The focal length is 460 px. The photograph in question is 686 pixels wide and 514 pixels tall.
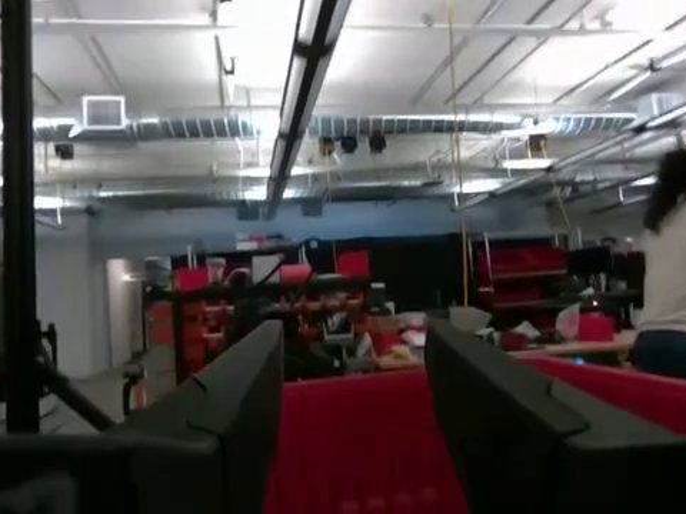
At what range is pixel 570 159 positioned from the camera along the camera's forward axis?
5.067 m

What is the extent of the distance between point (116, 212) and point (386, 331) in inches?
149.15

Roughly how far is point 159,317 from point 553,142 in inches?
173.80

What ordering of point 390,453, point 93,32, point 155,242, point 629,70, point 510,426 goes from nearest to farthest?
1. point 510,426
2. point 390,453
3. point 93,32
4. point 629,70
5. point 155,242

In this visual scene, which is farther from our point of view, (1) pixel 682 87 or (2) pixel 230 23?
(1) pixel 682 87

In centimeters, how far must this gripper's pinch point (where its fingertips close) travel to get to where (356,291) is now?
229.6

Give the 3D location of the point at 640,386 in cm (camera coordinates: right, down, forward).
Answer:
(27.0, 11.8, 43.8)

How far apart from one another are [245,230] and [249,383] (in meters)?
5.223

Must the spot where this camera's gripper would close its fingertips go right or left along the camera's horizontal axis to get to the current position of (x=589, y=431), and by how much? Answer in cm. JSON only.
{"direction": "right", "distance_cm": 2.9}

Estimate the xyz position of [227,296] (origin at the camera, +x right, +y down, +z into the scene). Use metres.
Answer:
(-0.602, 0.204, 2.371)

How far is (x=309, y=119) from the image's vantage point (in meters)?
2.957

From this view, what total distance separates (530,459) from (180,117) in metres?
3.770

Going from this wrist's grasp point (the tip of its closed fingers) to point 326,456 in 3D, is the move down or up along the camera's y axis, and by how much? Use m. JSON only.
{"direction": "down", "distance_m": 0.201}

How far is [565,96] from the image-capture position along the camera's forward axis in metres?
4.309

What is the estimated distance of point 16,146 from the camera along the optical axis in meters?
0.681

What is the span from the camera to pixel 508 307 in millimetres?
4615

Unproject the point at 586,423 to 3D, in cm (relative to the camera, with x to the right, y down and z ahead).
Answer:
(3.2, 2.2, 6.3)

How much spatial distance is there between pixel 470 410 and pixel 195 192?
16.402 feet

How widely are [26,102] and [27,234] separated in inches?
8.46

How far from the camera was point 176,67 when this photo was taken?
3239 mm

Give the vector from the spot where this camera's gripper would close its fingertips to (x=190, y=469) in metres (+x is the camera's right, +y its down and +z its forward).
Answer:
(-0.018, 0.003, -0.063)

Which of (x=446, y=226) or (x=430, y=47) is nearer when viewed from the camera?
(x=430, y=47)

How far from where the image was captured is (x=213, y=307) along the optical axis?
2.424 metres

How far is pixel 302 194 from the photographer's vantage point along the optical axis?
513.2cm

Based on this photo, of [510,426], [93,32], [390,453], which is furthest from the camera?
[93,32]

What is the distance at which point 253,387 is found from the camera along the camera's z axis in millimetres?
72

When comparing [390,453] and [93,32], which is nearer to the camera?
[390,453]
